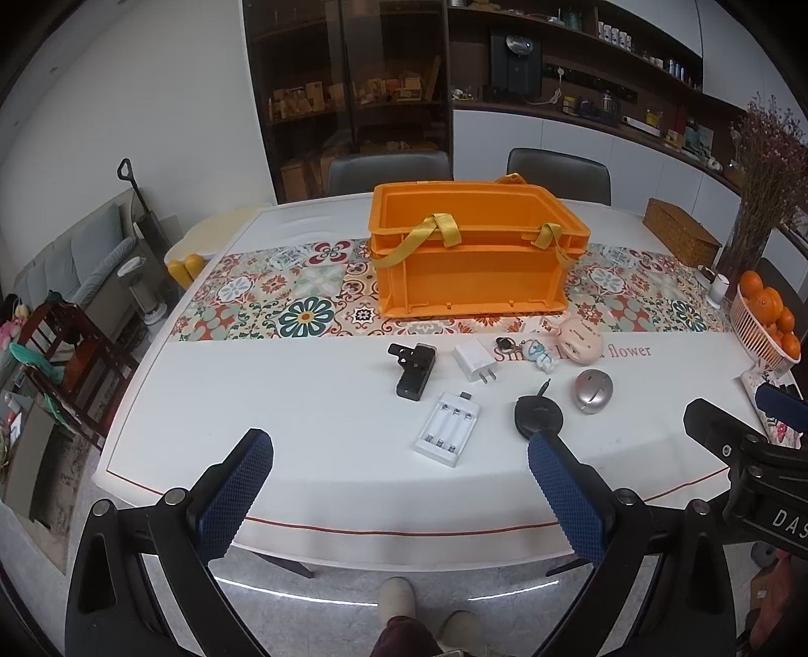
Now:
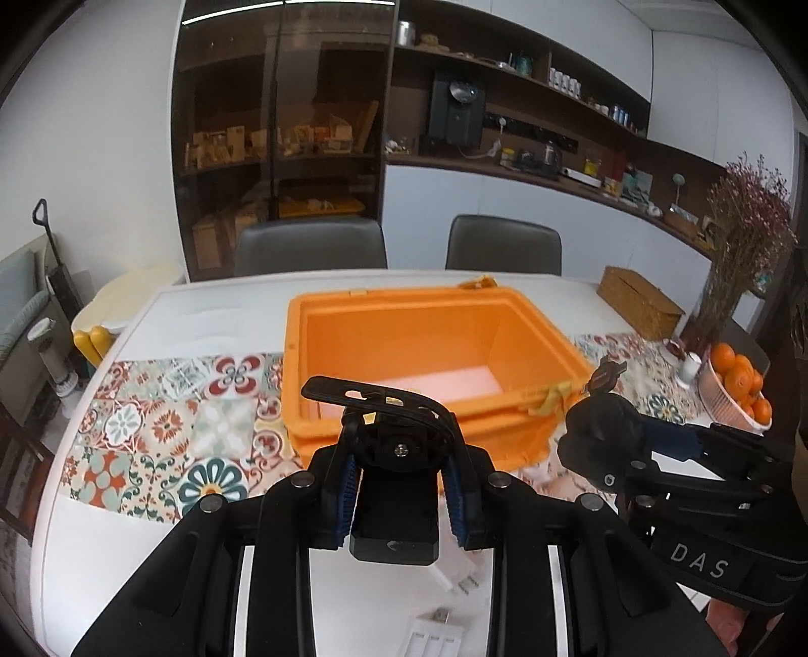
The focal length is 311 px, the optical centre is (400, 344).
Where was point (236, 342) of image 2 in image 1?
[329, 234]
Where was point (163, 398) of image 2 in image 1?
[270, 269]
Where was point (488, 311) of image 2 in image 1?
[519, 200]
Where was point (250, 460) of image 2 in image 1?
[339, 296]
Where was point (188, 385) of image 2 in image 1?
[291, 260]
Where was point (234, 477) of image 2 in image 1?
[325, 306]
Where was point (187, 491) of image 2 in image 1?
[286, 318]
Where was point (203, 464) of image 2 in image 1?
[302, 301]
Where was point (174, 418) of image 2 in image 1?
[280, 279]
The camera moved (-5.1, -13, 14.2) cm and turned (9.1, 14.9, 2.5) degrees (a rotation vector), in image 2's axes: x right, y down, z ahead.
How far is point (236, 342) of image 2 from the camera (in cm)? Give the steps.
Same point in image 1: (329, 234)
Lens distortion: too large to triangulate
Depth by eye ≈ 48.4 cm
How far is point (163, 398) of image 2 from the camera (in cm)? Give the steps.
Same point in image 1: (270, 269)
Lens distortion: too large to triangulate
Depth by eye ≈ 36.4 cm
